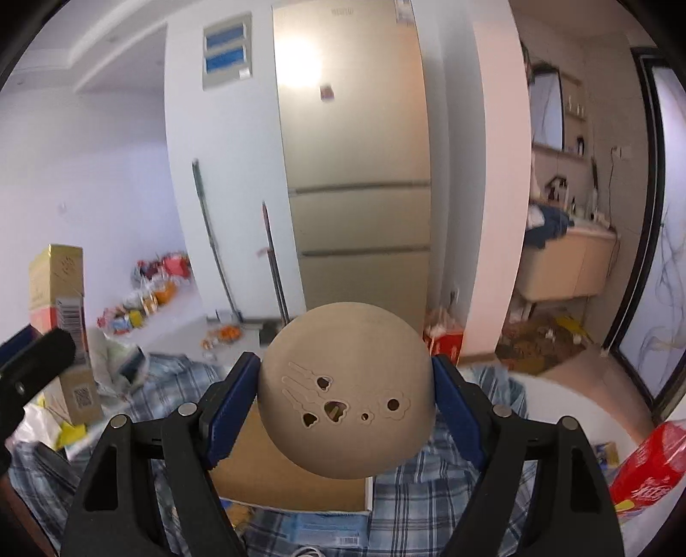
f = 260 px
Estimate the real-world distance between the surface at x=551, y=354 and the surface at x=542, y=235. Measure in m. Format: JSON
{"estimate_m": 0.834}
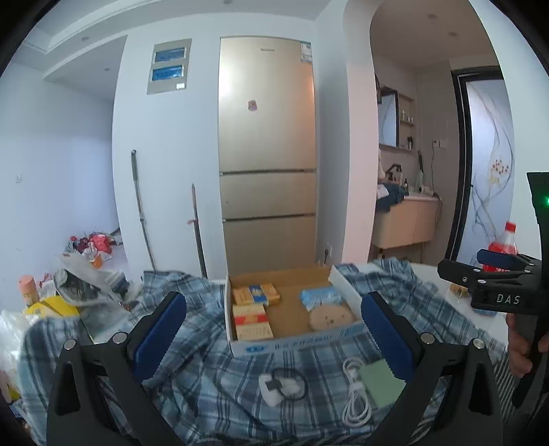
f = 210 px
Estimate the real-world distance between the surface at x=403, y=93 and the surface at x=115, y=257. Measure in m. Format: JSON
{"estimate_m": 3.806}
